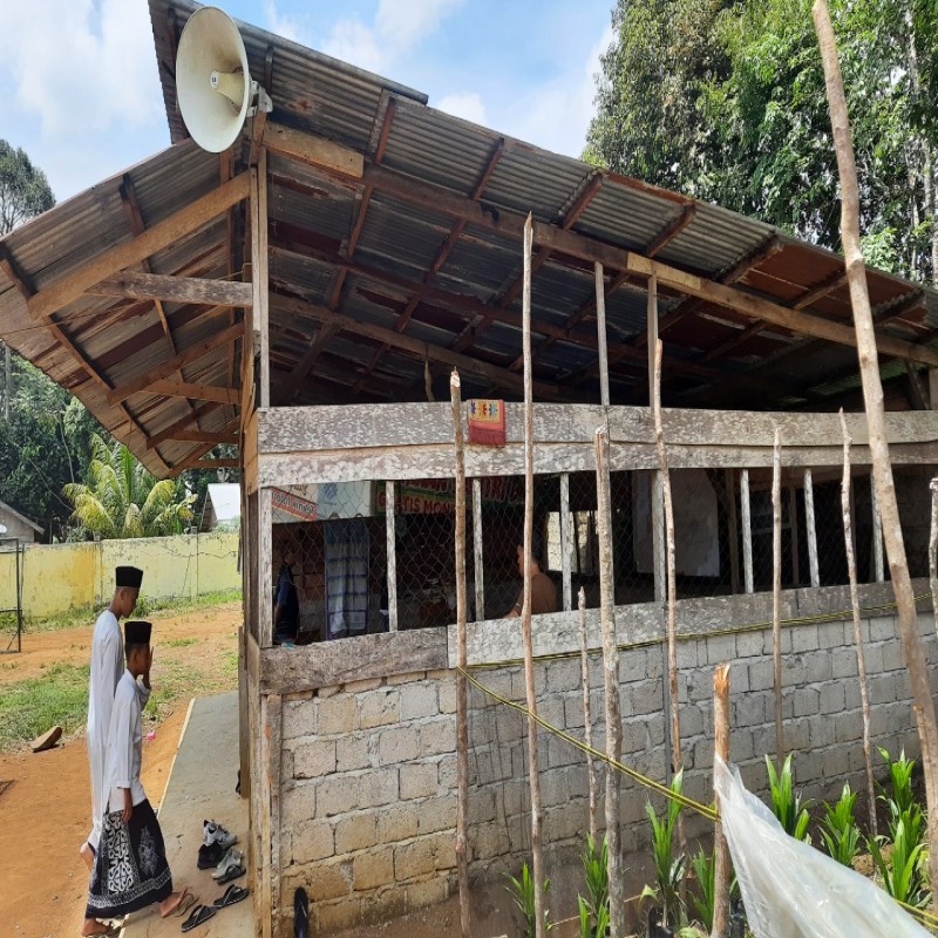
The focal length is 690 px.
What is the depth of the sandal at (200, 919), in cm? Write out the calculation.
Opposite edges: (181, 930), (214, 908)
Physical span ≈ 26.6 cm
Span in the image = sqrt((214 - 181)^2 + (930 - 908)^2) = 40 px
Distance from the camera = focal length * physical span / span in the image = 690 * 26.6 / 40 = 458.9 cm
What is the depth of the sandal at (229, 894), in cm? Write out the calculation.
Opposite edges: (217, 908), (243, 886)
Physical span ≈ 23.0 cm
Span in the image = sqrt((243 - 217)^2 + (908 - 886)^2) = 34 px
Distance from the camera = focal length * physical span / span in the image = 690 * 23.0 / 34 = 466.8 cm
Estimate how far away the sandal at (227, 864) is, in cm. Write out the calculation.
Opposite edges: (240, 849), (218, 882)
Physical span ≈ 29.4 cm
Span in the image = sqrt((240 - 218)^2 + (882 - 849)^2) = 40 px
Distance from the camera = focal length * physical span / span in the image = 690 * 29.4 / 40 = 507.1 cm
